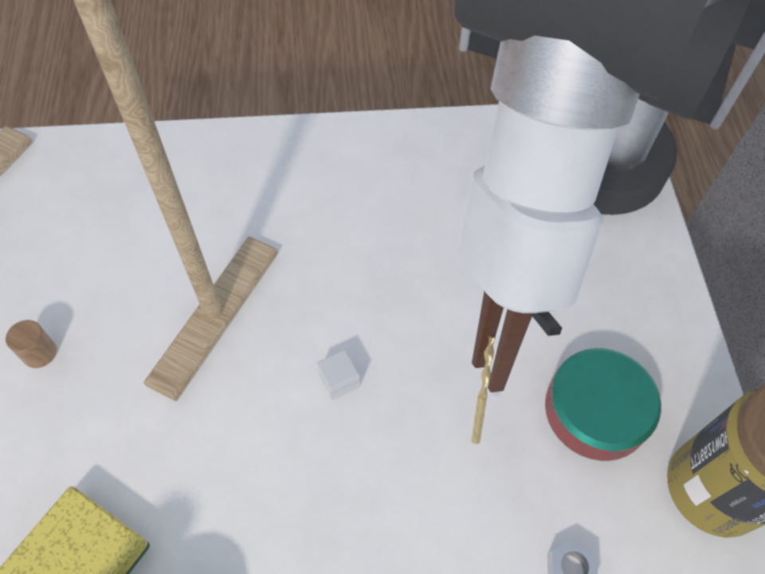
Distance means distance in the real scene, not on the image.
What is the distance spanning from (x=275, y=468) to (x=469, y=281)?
235mm

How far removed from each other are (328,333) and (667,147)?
1.195 ft

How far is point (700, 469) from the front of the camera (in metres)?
0.516

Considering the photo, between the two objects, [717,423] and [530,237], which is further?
[717,423]

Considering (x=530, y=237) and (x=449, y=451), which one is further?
(x=449, y=451)

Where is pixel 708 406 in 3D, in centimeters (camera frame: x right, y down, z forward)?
(26.8, 9.9, 61.1)

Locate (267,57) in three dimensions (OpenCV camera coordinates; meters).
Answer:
(-0.264, -0.525, 1.704)

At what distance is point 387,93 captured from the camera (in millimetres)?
1657

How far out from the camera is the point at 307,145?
73.9 cm

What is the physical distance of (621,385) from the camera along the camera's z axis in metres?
0.581

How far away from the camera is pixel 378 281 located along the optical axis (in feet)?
2.178

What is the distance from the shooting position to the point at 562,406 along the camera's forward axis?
1.876 ft

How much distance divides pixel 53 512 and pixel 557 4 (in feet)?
1.546

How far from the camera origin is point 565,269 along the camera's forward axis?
0.411 metres

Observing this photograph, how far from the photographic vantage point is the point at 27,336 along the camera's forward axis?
0.593 m

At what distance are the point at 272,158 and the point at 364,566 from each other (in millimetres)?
391
